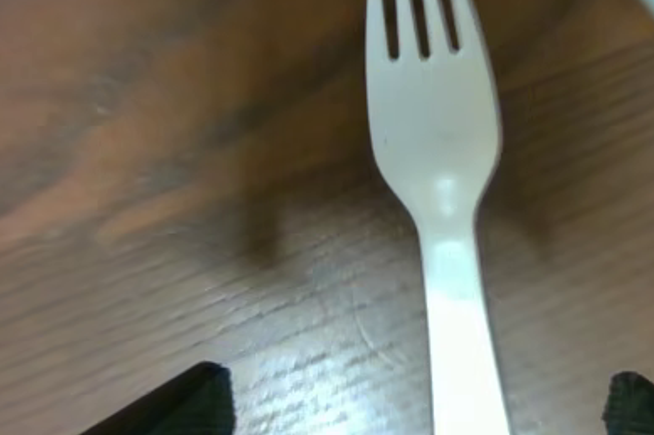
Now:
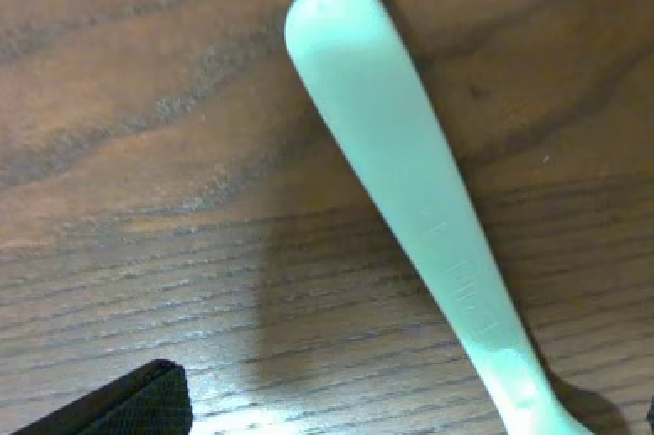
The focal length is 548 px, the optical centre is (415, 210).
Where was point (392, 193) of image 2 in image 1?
out of view
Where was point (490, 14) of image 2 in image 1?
out of view
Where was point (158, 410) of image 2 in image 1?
on the gripper
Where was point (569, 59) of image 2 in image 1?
out of view
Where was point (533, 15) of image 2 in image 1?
out of view
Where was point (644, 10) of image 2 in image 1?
out of view
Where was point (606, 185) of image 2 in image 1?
out of view
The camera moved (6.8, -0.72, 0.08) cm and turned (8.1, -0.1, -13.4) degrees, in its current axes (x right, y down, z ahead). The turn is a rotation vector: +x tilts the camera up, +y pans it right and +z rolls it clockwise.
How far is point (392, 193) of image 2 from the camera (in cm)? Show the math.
In image 1: out of view, so can't triangulate
Depth ≈ 11.8 cm
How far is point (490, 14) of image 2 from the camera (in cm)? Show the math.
In image 1: out of view, so can't triangulate
Depth ≈ 11.9 cm
